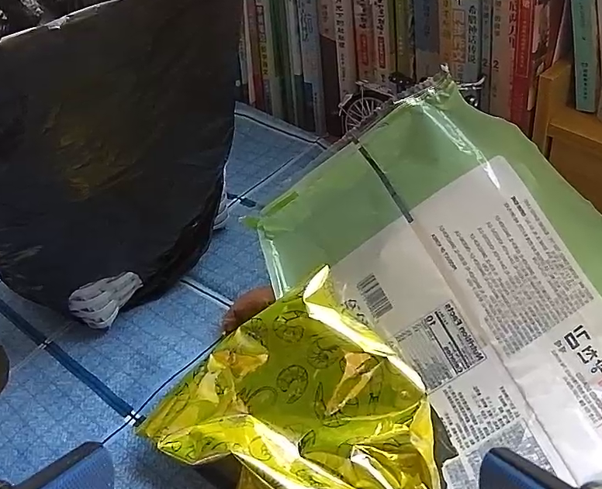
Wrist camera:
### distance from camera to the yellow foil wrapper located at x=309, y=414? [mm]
293 mm

